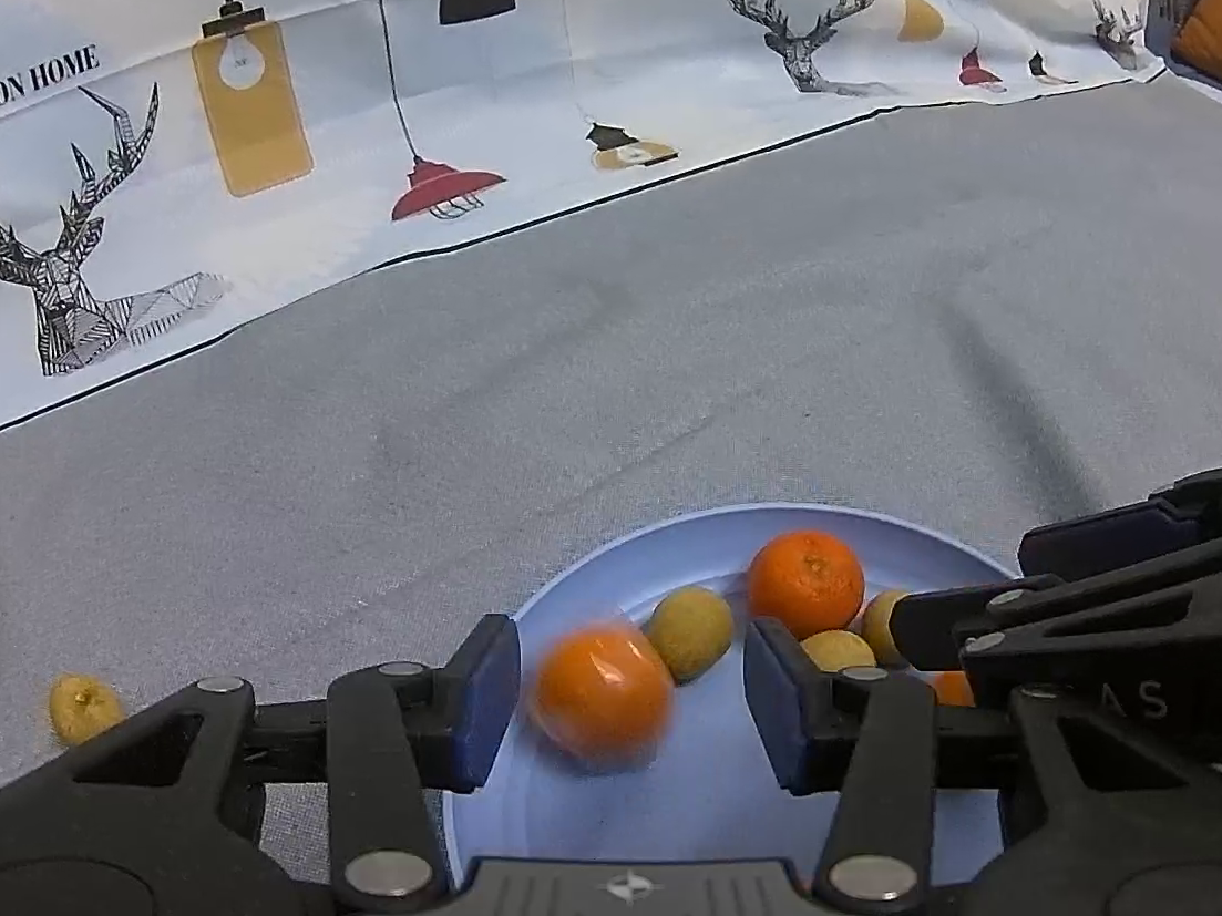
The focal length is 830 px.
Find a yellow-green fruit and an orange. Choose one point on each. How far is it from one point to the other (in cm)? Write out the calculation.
Yellow-green fruit: pixel (694, 623), depth ~ 24.6 cm
Orange: pixel (804, 577), depth ~ 25.1 cm
Gap in the image plane ~ 3.7 cm
Depth gap = 25.1 - 24.6 = 0.5 cm
Total distance = sqrt(gap in the image plane**2 + depth gap**2) = sqrt(3.7**2 + 0.5**2) = 3.7 cm
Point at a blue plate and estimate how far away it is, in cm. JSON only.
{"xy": [706, 798], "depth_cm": 22.0}
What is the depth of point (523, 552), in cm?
29.7
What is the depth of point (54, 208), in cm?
40.5
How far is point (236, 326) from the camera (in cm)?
40.4
